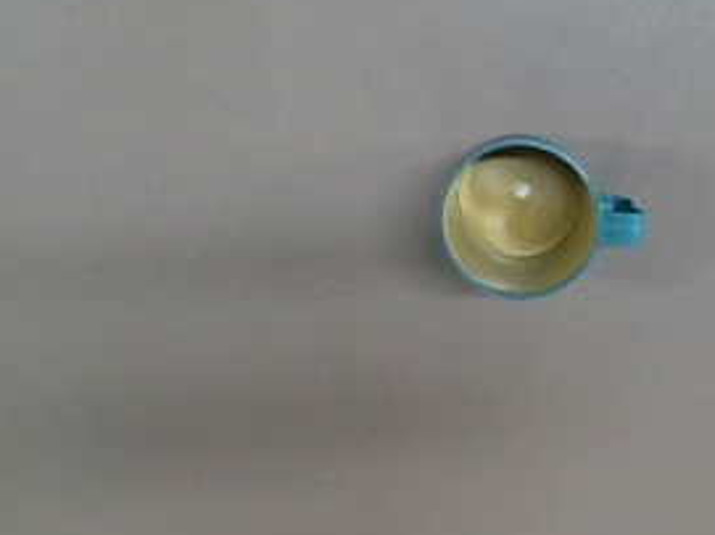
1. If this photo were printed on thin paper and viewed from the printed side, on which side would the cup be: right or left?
Right
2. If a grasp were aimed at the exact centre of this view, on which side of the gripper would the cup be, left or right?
Right
